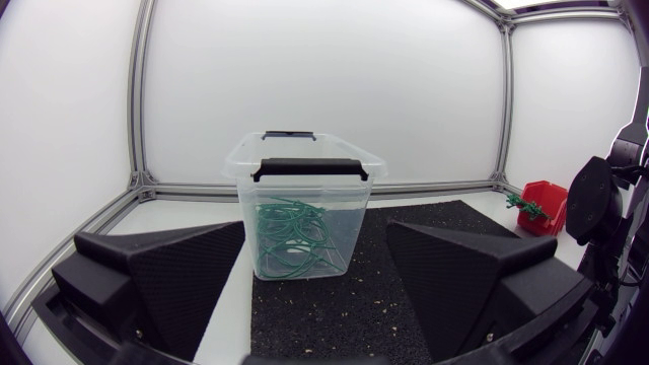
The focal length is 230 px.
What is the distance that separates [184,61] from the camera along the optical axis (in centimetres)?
50.9

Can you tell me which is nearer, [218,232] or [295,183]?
[218,232]

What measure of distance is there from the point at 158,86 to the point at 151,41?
0.15m

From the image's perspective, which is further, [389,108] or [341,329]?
[389,108]

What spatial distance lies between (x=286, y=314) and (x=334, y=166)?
7.39 inches

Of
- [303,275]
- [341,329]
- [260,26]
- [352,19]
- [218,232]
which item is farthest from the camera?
[352,19]

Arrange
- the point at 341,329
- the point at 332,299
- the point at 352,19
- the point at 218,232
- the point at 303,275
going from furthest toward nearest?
the point at 352,19, the point at 303,275, the point at 332,299, the point at 341,329, the point at 218,232

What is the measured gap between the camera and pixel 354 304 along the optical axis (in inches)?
10.12

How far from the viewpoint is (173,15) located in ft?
1.52

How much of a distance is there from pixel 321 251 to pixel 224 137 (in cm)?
43.1

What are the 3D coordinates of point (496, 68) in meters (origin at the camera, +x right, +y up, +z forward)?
(0.768, 0.410, 0.683)

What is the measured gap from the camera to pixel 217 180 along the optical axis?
60.8 cm

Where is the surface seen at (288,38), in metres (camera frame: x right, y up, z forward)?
(-0.071, 0.341, 0.547)

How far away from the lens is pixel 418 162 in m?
0.71

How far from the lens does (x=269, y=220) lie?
0.848ft

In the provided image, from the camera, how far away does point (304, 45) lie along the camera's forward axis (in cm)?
56.0

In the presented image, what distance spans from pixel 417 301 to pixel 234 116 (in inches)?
23.33

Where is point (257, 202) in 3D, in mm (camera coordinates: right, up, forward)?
(-64, -41, 246)

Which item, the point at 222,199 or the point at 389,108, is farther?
the point at 389,108

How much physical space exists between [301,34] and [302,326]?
0.63 m

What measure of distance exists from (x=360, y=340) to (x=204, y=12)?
2.529 ft

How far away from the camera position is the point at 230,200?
0.58m

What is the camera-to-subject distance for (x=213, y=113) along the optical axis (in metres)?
0.56
